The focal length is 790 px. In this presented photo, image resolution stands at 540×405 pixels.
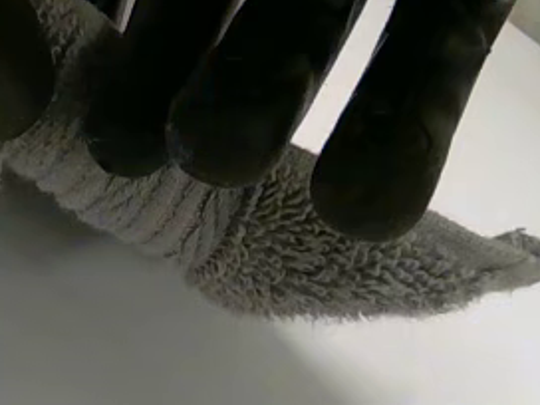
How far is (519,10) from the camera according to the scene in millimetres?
649

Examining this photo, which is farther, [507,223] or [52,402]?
[507,223]

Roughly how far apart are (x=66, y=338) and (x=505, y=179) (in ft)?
0.923

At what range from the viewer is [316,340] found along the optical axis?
8.91 inches

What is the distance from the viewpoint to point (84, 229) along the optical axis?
0.199 metres

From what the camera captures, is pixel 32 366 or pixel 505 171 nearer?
pixel 32 366

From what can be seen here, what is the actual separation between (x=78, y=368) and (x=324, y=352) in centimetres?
8.1

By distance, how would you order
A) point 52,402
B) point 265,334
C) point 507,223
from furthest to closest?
point 507,223 > point 265,334 > point 52,402

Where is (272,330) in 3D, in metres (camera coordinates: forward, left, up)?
(0.217, 0.000, -0.035)

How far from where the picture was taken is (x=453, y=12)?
0.393 feet

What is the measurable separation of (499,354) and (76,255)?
0.155 metres

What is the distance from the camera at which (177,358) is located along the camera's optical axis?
18.7 centimetres

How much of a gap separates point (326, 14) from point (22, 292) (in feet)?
0.309

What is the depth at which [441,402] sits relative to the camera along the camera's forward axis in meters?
0.238

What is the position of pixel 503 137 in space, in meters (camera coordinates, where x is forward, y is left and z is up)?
(0.443, -0.121, 0.033)

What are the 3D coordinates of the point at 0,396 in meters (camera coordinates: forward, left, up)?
(0.149, 0.053, -0.039)

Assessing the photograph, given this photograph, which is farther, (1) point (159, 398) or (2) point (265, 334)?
(2) point (265, 334)

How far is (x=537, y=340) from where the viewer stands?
0.299m

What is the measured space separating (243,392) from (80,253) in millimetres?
53

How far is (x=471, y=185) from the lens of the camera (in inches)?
14.64

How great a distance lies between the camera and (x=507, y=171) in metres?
0.409

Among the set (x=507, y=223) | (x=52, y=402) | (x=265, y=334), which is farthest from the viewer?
(x=507, y=223)

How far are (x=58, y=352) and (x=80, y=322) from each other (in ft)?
0.038
